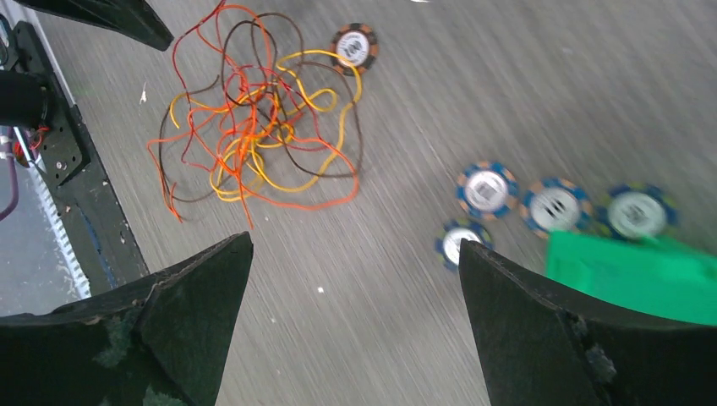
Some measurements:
Prompt: Find: distance between gripper tips and the poker chip @ 556,207.
[A] 0.332 m
[B] 0.077 m
[C] 0.160 m
[D] 0.037 m
Response: [C]

